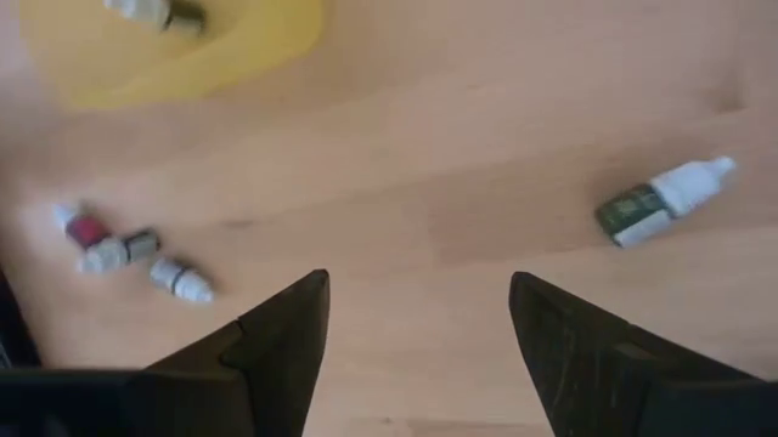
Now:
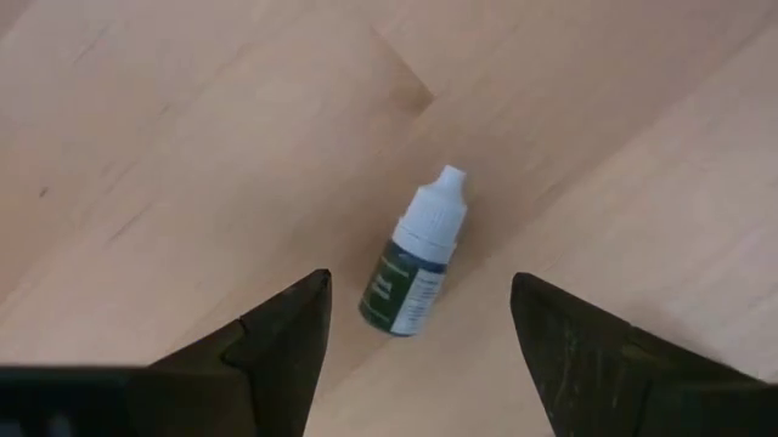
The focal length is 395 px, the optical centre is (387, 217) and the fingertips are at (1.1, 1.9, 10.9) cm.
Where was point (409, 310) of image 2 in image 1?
[635, 230]
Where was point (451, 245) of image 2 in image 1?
[692, 206]
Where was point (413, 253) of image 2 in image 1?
[664, 197]
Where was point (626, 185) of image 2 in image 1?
out of view
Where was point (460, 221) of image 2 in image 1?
[709, 195]
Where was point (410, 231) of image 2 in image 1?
[668, 183]
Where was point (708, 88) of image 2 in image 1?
out of view
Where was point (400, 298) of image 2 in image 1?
[634, 220]
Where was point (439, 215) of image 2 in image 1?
[699, 184]
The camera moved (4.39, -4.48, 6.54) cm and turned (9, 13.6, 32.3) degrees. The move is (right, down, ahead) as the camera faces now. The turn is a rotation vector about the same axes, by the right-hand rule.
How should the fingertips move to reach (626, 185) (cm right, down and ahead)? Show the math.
In image 1: out of view, so can't triangulate
Depth by eye ≈ 12.3 cm
Right of the camera = (x − centre x) × depth ÷ focal length = (626 − 387) × 12.3 ÷ 395 = 7.4 cm
Down from the camera = (y − centre y) × depth ÷ focal length = (185 − 217) × 12.3 ÷ 395 = -1.0 cm
From the fingertips = (right, down, depth) − fingertips = (7.4, -1.0, 12.3) − (1.1, 1.9, 10.9) = (6.3, -2.9, 1.4) cm
Between the fingers? no
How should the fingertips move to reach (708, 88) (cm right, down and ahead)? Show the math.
In image 1: out of view, so can't triangulate
Depth by eye ≈ 11.8 cm
Right of the camera = (x − centre x) × depth ÷ focal length = (708 − 387) × 11.8 ÷ 395 = 9.6 cm
Down from the camera = (y − centre y) × depth ÷ focal length = (88 − 217) × 11.8 ÷ 395 = -3.9 cm
From the fingertips = (right, down, depth) − fingertips = (9.6, -3.9, 11.8) − (1.1, 1.9, 10.9) = (8.5, -5.8, 0.9) cm
Between the fingers? no
